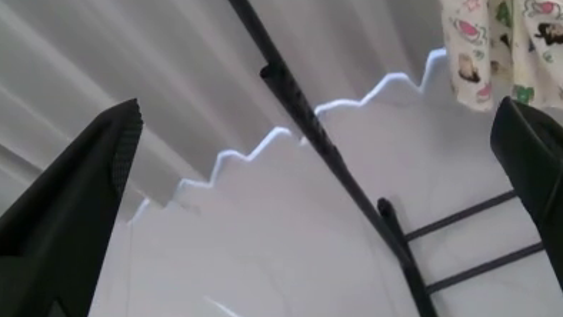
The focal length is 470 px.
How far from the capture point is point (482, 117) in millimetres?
1275

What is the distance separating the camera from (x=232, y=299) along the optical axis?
131.1 cm

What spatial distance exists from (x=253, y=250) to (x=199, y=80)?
0.519 meters

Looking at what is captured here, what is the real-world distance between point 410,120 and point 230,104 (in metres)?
0.547

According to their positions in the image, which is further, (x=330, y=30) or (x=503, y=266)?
(x=330, y=30)

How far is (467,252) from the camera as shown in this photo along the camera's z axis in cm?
110.1

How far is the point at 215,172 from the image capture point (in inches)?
62.53

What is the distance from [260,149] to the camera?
156.2 centimetres

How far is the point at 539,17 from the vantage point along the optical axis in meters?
0.613

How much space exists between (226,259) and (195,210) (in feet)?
0.773

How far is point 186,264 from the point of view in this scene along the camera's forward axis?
4.732 ft

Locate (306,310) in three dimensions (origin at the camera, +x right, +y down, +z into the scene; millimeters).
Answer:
(65, 385, 1202)

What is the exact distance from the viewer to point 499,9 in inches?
27.38

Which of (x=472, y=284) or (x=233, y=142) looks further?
(x=233, y=142)

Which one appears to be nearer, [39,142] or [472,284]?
[472,284]

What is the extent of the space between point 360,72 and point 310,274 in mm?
634

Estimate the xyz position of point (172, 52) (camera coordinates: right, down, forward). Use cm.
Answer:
(-29.8, -29.2, 125.3)

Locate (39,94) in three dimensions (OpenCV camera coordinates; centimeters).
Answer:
(-64.2, -16.9, 121.5)

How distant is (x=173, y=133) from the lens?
1.440 metres

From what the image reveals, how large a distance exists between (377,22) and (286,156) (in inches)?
19.85

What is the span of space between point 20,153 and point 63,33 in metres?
0.427
